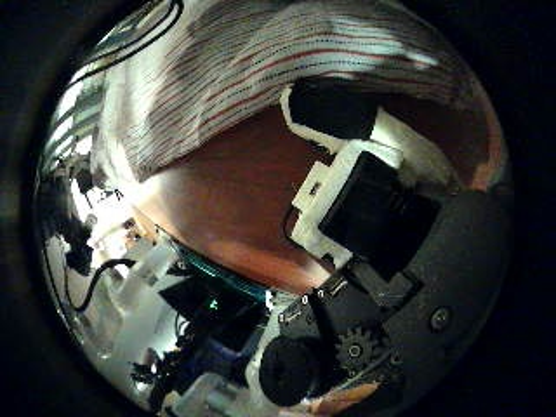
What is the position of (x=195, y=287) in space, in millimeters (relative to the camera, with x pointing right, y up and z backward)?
(-319, -337, -430)

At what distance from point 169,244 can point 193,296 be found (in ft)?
0.714

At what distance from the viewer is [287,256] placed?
97 mm

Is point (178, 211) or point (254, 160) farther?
point (178, 211)

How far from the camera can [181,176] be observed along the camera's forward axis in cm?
9.7

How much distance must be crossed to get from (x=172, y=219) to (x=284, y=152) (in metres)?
0.176

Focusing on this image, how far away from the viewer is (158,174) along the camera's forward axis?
113 millimetres

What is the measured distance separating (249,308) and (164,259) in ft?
1.045

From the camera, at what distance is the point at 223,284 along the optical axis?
371 mm

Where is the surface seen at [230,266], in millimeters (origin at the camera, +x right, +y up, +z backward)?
(-53, -75, -147)

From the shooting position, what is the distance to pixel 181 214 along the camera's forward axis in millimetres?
131

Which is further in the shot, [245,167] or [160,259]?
[160,259]

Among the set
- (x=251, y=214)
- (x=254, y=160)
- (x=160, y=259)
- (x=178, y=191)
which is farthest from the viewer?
(x=160, y=259)

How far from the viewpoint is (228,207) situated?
9.3 cm

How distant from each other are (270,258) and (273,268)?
0.61 inches

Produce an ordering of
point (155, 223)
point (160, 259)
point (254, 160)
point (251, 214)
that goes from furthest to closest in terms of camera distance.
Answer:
point (160, 259) > point (155, 223) > point (251, 214) > point (254, 160)

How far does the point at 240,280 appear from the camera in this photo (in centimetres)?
29.7

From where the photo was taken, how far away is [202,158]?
0.260 ft

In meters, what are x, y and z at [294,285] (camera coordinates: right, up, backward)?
(0.021, -0.080, -0.117)

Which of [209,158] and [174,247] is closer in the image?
[209,158]

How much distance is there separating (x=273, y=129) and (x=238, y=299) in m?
0.492

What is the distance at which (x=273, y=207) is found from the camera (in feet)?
0.256

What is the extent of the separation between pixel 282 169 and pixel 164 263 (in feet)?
1.657
